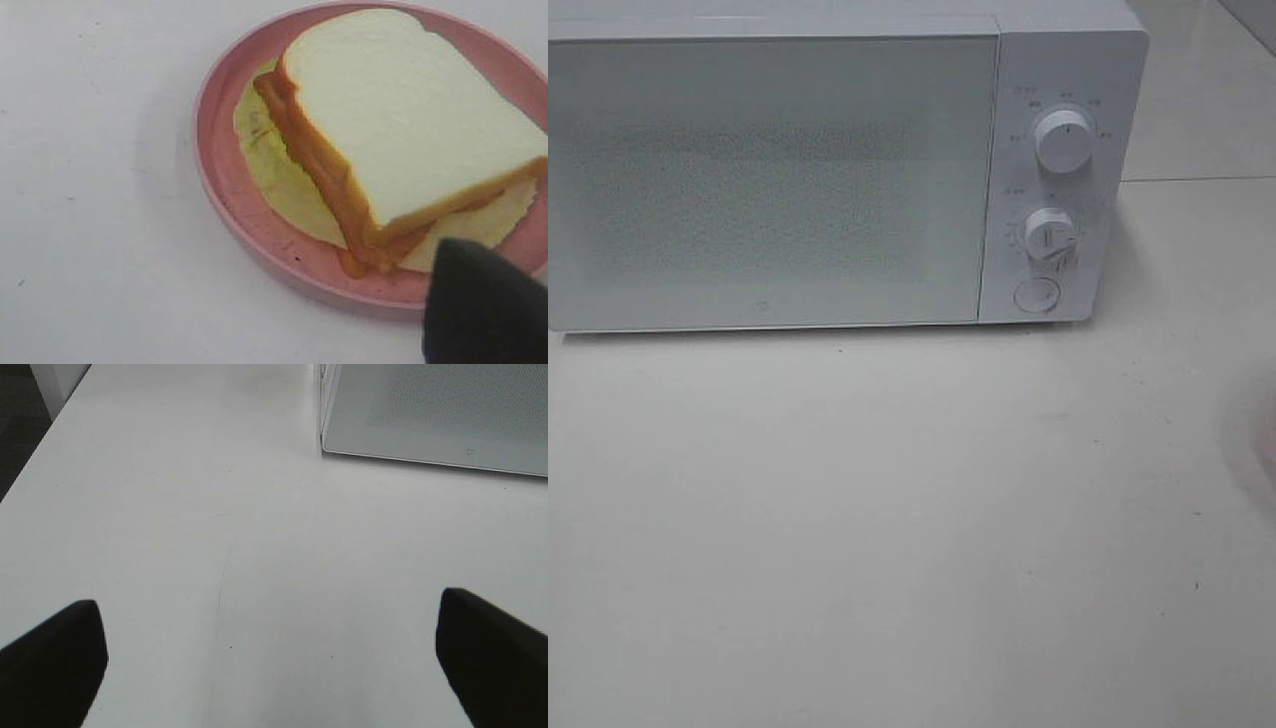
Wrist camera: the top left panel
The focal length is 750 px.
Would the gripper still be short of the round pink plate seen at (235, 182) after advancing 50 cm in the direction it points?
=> No
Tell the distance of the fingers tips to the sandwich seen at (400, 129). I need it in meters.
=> Around 0.285 m, I'd say.
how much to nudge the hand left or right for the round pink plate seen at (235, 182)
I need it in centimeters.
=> 2.7 cm right.
